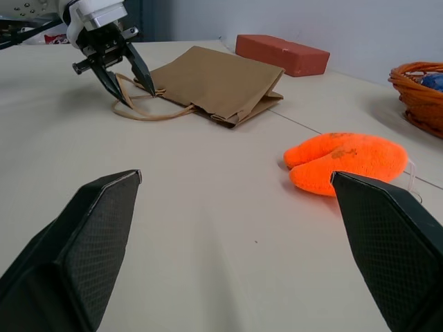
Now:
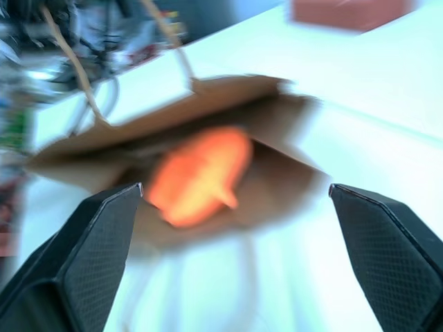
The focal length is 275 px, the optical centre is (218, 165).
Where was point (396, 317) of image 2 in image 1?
on the gripper
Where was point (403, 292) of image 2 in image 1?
on the gripper
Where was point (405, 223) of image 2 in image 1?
on the gripper
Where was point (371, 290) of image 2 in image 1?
on the gripper
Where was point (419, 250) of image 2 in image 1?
on the gripper
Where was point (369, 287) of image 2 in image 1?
on the gripper
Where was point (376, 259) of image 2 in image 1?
on the gripper
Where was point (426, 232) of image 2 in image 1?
on the gripper
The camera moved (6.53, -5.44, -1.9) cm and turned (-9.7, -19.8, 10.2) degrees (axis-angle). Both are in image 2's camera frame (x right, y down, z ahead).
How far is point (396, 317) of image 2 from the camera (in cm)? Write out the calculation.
Match in image 1: it moves with the camera, so can't triangulate
Depth by eye ≈ 6.6 cm
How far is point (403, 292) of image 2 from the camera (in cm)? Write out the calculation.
Match in image 1: it moves with the camera, so can't triangulate
Depth by eye ≈ 6.4 cm
